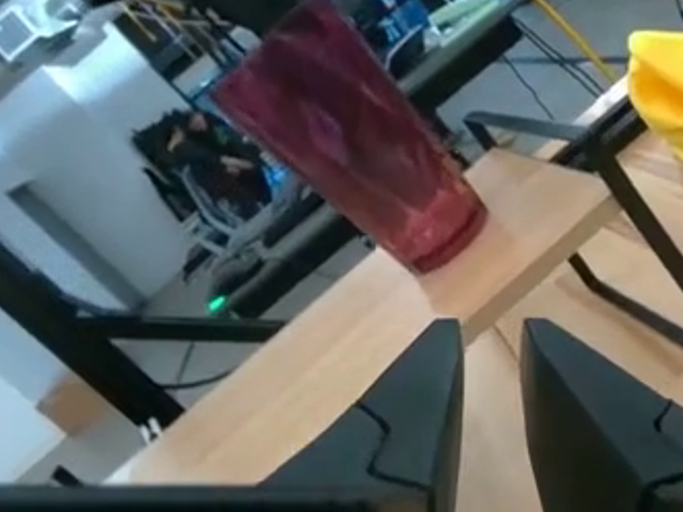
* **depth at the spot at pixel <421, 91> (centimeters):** 109.9
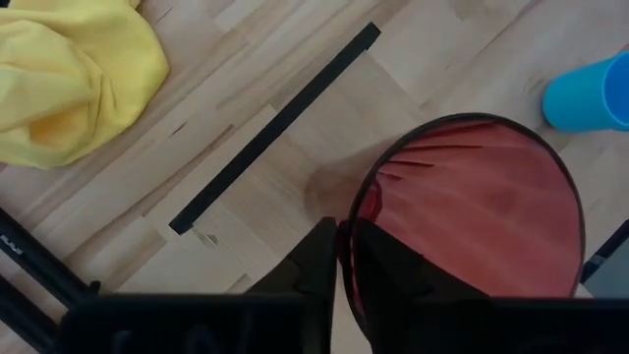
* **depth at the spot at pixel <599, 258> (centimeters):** 46.9
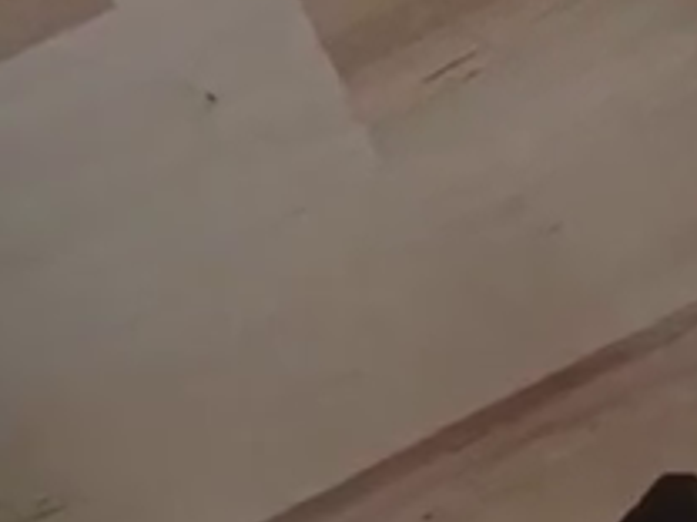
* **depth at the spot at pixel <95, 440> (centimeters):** 20.6
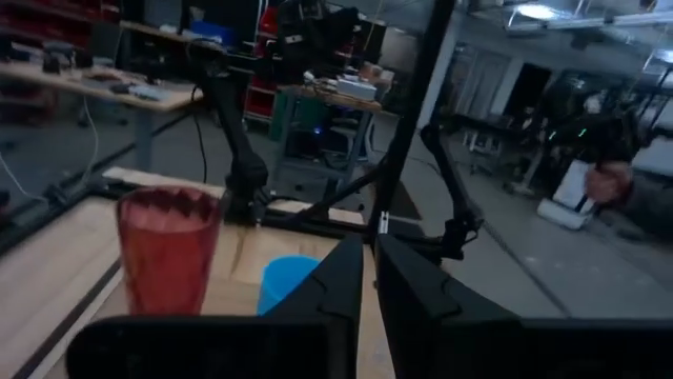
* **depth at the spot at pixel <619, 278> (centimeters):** 328.4
